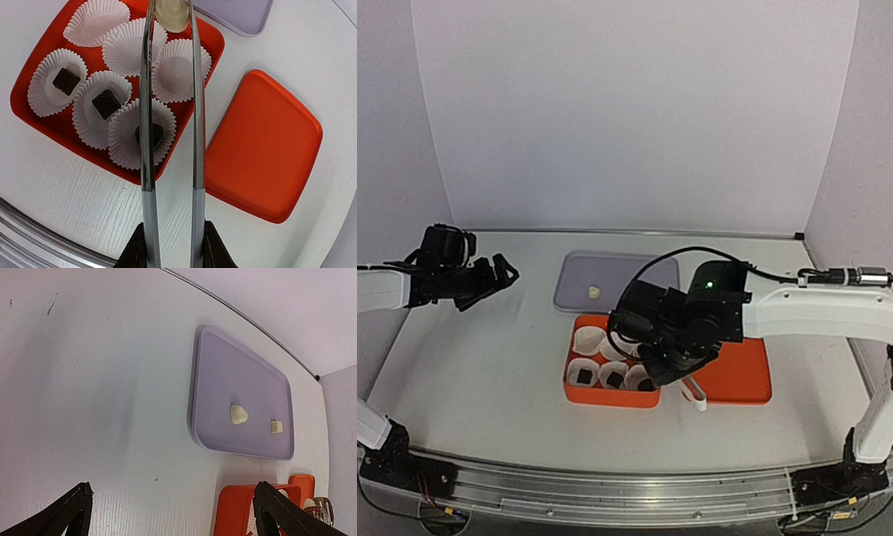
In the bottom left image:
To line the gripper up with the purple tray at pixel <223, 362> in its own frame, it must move 5 mm up.
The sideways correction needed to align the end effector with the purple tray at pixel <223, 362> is 90 mm to the right.
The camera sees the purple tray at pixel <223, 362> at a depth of 329 mm.
